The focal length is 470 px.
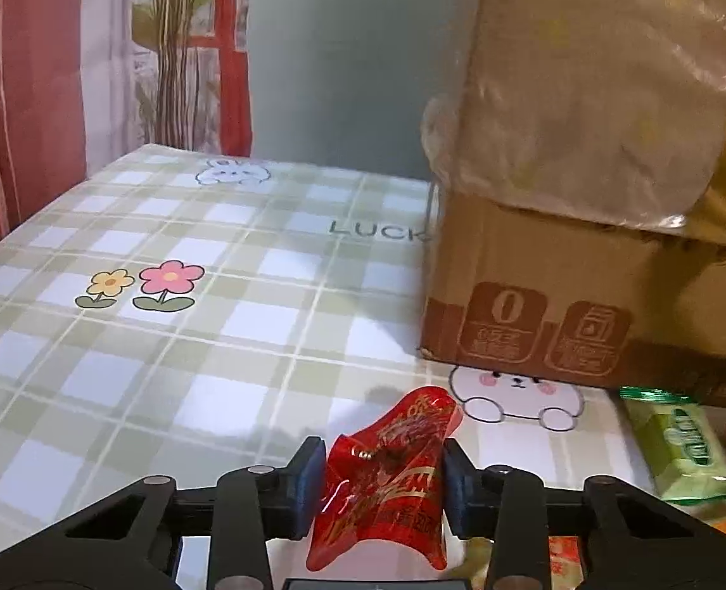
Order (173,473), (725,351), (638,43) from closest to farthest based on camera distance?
(638,43) < (173,473) < (725,351)

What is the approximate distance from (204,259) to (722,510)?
1.054ft

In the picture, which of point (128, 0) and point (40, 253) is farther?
point (128, 0)

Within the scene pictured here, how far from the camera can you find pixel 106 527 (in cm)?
7.4

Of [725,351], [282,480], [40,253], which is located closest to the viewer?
[282,480]

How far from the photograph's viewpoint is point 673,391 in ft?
0.69

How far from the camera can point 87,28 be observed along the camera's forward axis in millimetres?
368

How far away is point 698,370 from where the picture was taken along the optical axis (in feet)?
0.65

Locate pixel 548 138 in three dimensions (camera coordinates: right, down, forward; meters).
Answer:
(0.067, -0.058, 0.157)

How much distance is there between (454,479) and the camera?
4.30 inches

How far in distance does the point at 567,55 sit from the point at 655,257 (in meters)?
0.09

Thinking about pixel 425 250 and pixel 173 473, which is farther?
pixel 425 250

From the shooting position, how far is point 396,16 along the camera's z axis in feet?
3.75

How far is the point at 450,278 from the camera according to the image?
19.9 cm

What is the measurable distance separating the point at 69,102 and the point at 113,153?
0.10 m

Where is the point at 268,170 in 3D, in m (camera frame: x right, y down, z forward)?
(-0.089, -0.118, 0.432)

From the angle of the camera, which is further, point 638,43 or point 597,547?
point 638,43

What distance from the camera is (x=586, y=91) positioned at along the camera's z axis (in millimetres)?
144

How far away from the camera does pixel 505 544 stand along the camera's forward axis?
0.07 m

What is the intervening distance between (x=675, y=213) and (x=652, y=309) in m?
0.05

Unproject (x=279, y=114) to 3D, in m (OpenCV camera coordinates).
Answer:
(-0.207, -0.449, 1.105)

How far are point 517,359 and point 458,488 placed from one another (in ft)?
0.41

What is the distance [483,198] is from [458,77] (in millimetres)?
49
